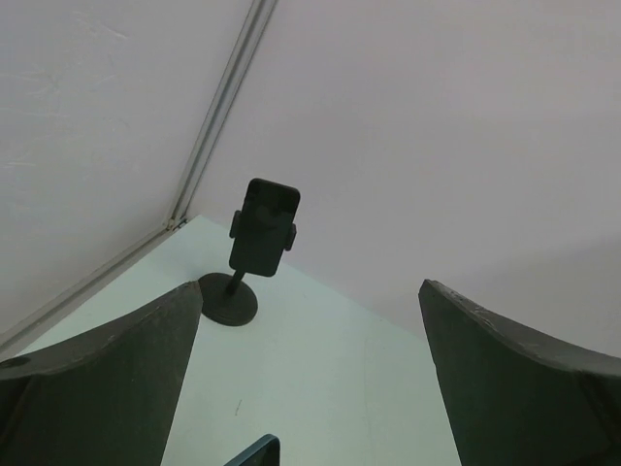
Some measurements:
Along the approach vector, what's the offset from the TCP to the phone located at (262, 228)? Give it in cm. No need to be exact.
~28 centimetres
Lateral offset, tool tip to the phone located at (262, 228)? Give it in cm. No need to be exact.
7 centimetres left
